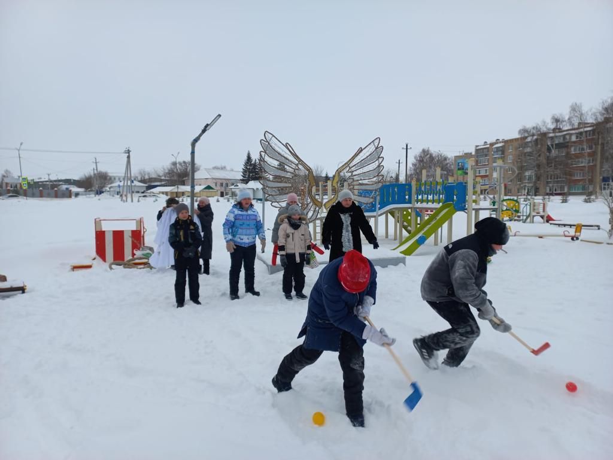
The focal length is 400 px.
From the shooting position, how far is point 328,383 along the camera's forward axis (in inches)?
141

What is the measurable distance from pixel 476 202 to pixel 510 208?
41.3ft

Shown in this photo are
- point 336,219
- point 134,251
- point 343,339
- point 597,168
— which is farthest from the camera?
point 597,168

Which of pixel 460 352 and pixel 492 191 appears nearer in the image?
pixel 460 352

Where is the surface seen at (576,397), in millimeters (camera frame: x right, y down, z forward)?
(2208, 1367, 3283)

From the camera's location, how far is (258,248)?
9945 millimetres

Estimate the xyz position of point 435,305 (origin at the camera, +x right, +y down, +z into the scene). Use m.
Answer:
(1.19, 0.69, 3.70)

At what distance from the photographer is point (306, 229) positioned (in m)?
6.44

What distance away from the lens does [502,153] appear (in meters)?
63.6

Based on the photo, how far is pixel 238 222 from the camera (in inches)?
251

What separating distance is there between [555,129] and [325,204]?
46.3m

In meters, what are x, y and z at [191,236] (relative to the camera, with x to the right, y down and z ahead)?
(-1.71, 0.09, 5.98)

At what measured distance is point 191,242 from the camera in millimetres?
5949

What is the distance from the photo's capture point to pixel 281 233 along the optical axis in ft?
20.9

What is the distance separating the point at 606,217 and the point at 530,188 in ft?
102

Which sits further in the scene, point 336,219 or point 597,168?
point 597,168

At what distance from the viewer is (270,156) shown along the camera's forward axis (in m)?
9.92

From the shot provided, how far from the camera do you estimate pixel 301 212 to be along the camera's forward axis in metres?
6.54

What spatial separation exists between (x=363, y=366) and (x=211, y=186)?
7083cm

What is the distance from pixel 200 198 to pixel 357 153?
4.62 metres

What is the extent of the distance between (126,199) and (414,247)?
34284 mm

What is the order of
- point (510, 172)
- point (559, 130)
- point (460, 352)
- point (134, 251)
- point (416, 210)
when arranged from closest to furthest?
1. point (460, 352)
2. point (134, 251)
3. point (416, 210)
4. point (559, 130)
5. point (510, 172)

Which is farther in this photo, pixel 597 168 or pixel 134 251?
pixel 597 168
